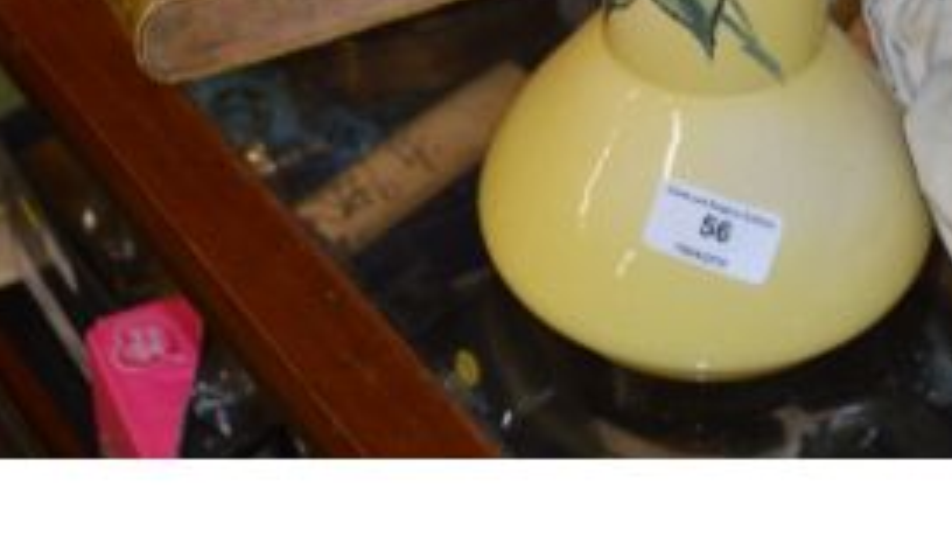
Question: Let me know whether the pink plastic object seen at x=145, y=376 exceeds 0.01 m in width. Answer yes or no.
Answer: yes

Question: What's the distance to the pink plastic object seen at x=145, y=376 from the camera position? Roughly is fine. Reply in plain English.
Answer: I'd say 1.3 m.

